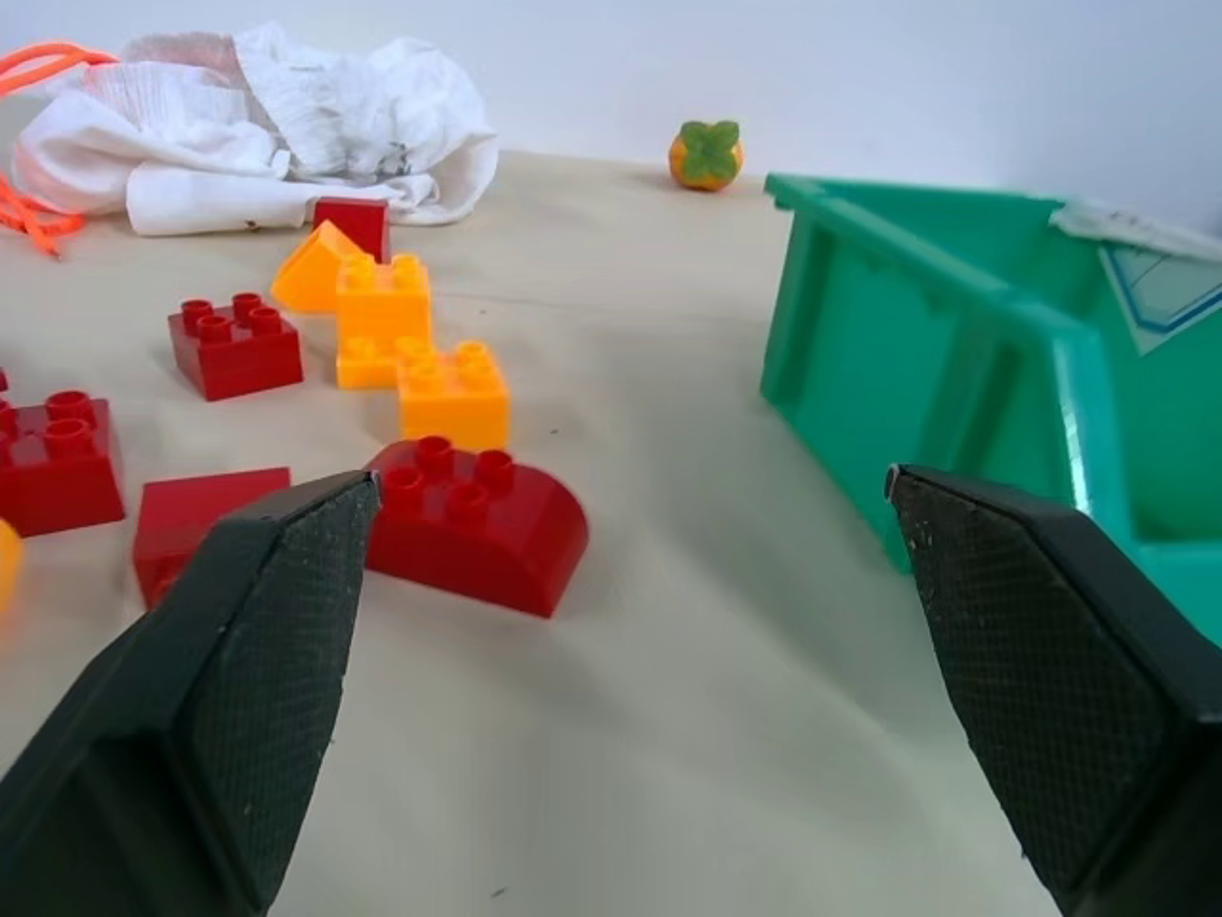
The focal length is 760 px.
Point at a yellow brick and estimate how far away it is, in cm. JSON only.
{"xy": [455, 392], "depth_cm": 23.0}
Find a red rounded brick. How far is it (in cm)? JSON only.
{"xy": [470, 520], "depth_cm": 17.6}
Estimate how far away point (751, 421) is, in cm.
29.1
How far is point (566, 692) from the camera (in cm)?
16.5
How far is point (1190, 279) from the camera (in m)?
0.256
